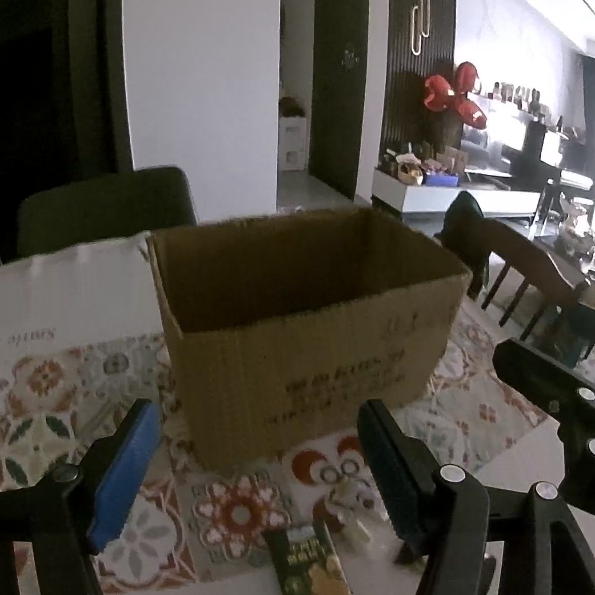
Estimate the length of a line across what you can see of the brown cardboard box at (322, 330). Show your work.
Physical size ≈ 20.2 cm
Endpoints: (299, 213), (341, 427)
Size in pixels = √((341 − 299)² + (427 − 213)²) = 218 px
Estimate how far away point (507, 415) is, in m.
0.306
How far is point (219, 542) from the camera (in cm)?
22.6
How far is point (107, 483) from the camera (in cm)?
7.1
